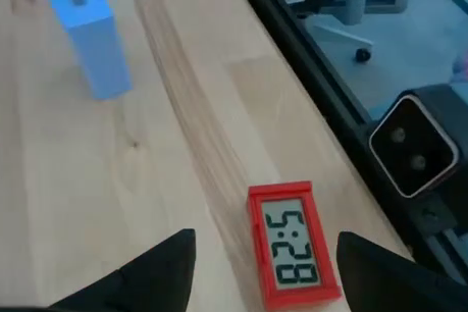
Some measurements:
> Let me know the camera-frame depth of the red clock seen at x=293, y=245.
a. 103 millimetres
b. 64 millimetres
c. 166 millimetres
c
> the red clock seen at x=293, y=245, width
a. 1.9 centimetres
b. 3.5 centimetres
b
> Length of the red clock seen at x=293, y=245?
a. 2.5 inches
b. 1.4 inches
a
